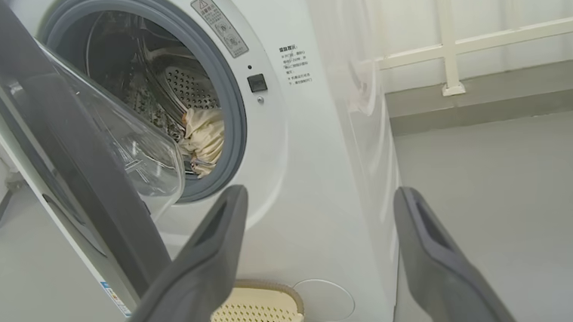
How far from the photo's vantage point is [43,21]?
1.747ft

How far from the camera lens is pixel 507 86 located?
1.196 metres

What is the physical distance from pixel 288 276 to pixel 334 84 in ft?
1.114

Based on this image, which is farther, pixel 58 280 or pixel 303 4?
pixel 58 280

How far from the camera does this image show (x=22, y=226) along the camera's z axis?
1631 mm

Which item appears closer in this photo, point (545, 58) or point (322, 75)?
point (322, 75)

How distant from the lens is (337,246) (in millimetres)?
556

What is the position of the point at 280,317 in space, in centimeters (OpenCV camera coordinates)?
(-1.1, 27.2, 63.5)

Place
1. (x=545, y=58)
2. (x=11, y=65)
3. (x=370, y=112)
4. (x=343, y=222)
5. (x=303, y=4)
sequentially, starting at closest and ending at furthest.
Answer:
1. (x=11, y=65)
2. (x=303, y=4)
3. (x=343, y=222)
4. (x=370, y=112)
5. (x=545, y=58)

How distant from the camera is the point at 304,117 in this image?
46.6cm

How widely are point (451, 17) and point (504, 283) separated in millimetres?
892

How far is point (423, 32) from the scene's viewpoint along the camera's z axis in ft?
4.095

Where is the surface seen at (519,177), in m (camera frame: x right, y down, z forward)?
(0.574, 0.041, 0.877)

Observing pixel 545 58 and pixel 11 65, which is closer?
pixel 11 65

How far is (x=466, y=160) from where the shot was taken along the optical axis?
1.019 m

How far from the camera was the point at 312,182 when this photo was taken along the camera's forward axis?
0.510 m

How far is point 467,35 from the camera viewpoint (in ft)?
3.977

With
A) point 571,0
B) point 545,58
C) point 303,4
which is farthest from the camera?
point 545,58

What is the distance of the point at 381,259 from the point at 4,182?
204.9 centimetres

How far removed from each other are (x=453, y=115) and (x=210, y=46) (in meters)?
0.962

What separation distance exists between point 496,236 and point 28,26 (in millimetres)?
894

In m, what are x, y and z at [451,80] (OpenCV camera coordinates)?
(0.577, -0.283, 1.267)

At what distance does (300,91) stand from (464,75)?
3.585 ft
